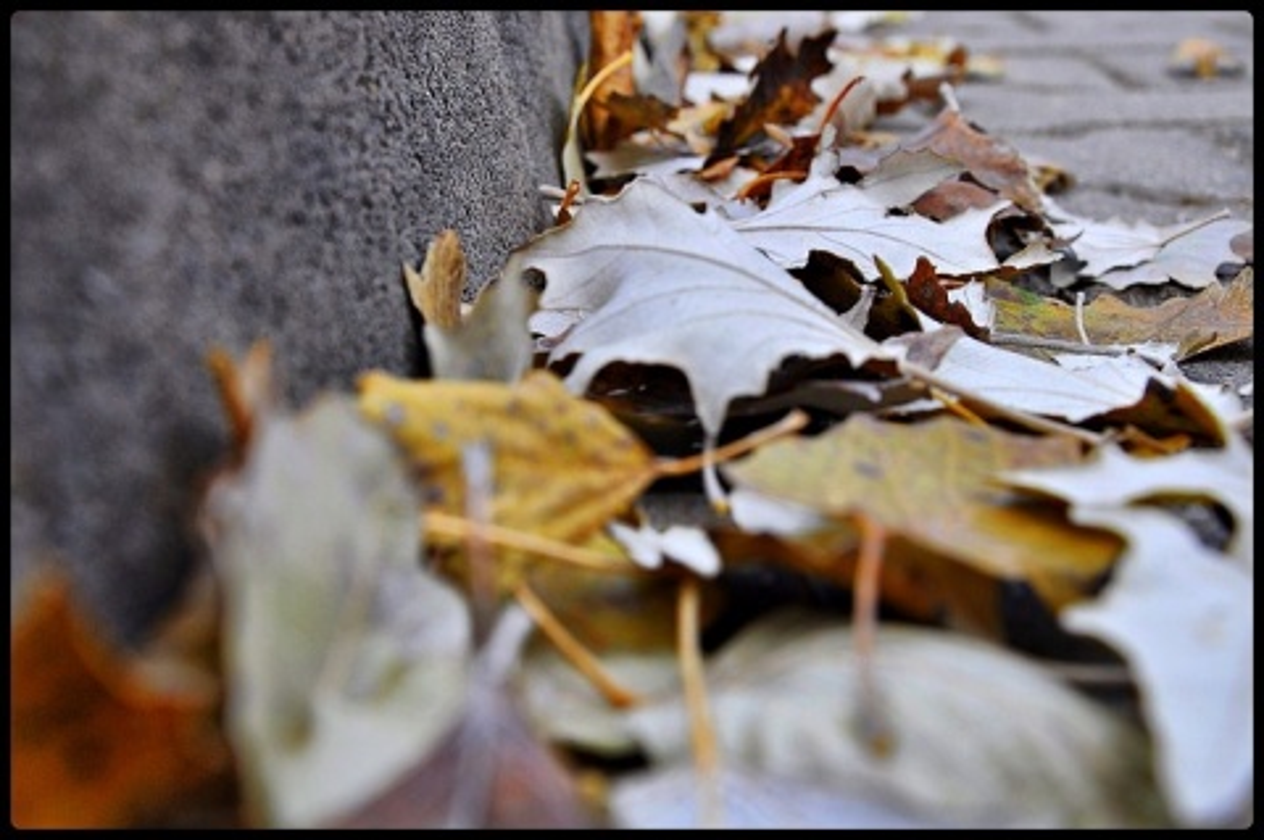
<question>which is deeper the yellow leaf @ (941, 493) or the brown leaf @ (101, 725)</question>
<answer>the yellow leaf</answer>
